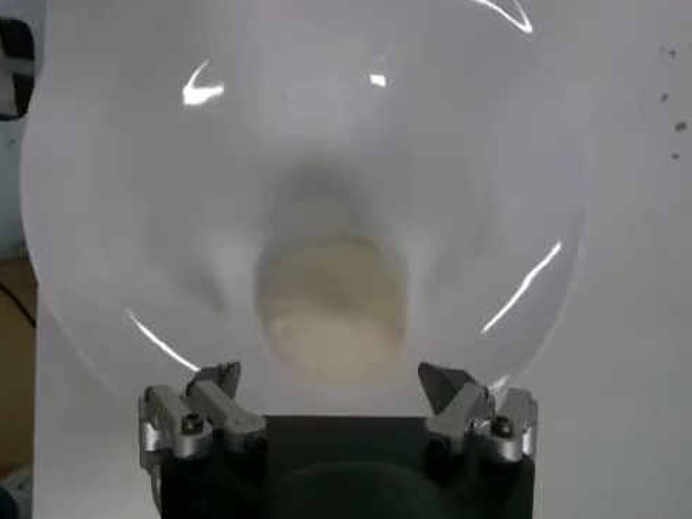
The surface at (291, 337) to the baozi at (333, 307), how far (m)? 0.029
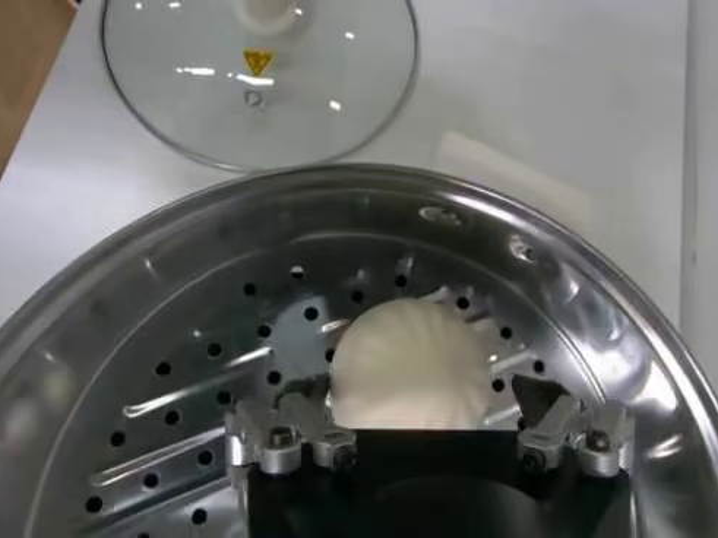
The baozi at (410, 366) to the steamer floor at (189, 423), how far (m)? 0.111
